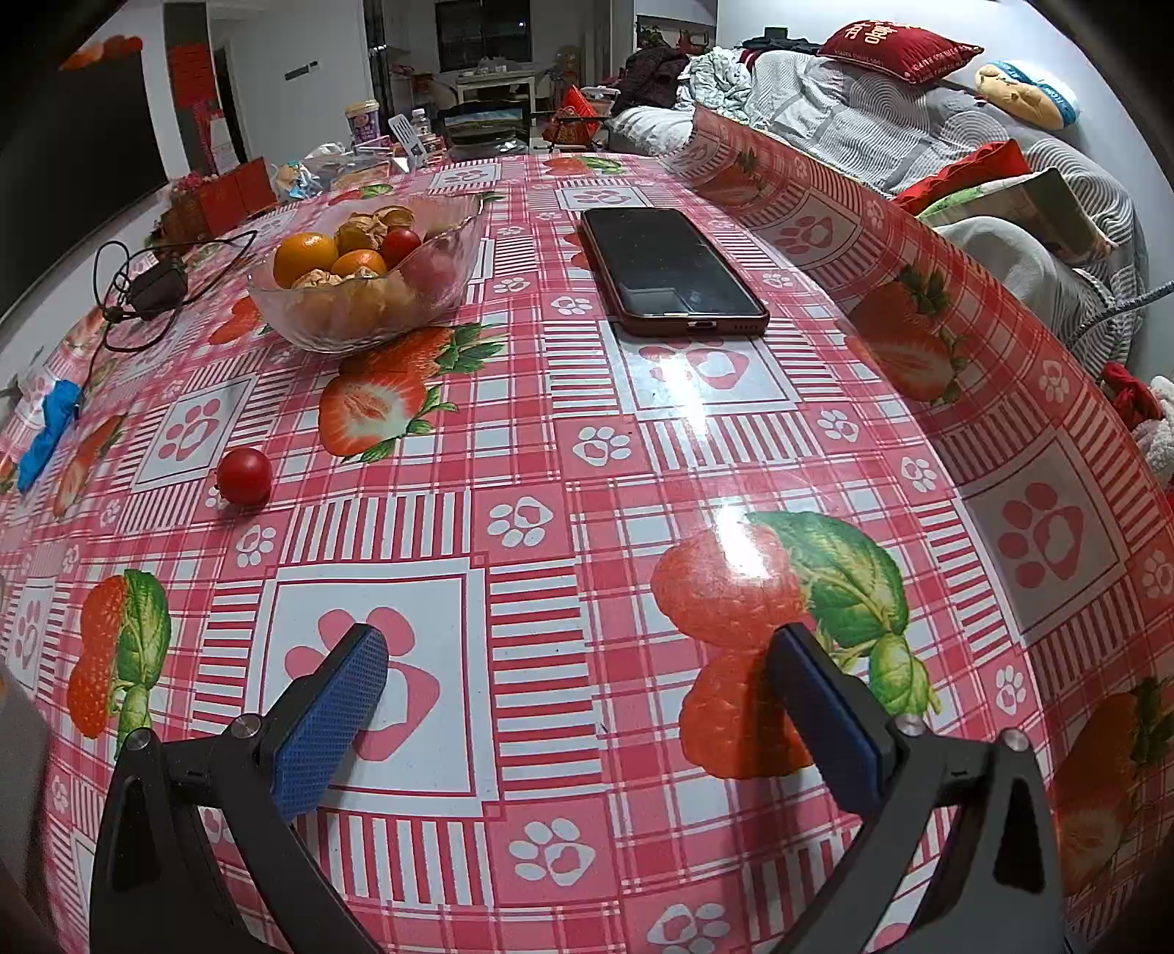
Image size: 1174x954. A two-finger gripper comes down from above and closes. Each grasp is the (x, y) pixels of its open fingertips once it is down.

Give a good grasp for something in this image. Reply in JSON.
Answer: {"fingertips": [[205, 506], [303, 463]]}

